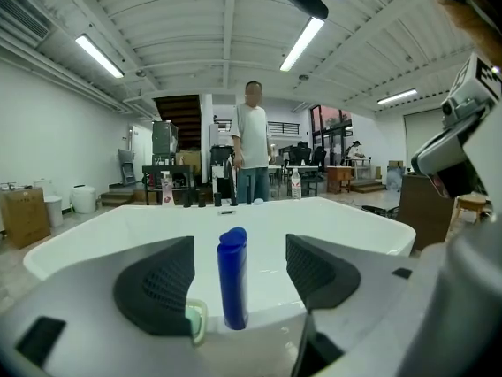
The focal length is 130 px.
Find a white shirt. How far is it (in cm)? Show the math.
Location: (250, 127)
Edges: (232, 135), (268, 135)
Size in the image = 268 - 232 = 36 px
Physical size ≈ 41.7 cm
Depth = focal length * physical size / size in the image = 130 * 41.7 / 36 = 150.6 cm
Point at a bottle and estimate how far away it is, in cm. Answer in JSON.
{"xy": [295, 180], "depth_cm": 90.6}
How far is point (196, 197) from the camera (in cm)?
291.7
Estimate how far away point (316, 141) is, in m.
7.542
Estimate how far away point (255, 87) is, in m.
1.353
